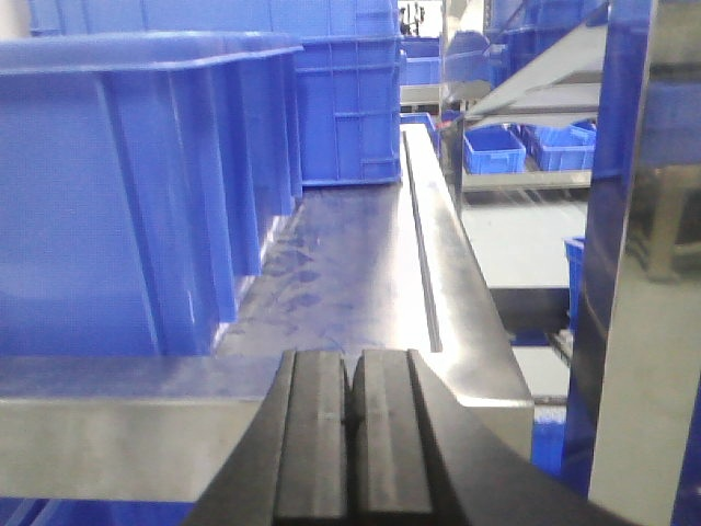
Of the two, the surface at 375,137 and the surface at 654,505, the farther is the surface at 375,137.
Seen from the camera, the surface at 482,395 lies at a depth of 24 centimetres.
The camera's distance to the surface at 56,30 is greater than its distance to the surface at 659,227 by 40 centimetres.
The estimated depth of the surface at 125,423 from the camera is 25 centimetres.
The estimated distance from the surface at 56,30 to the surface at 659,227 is 65 centimetres.
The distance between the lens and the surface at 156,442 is 25 centimetres.
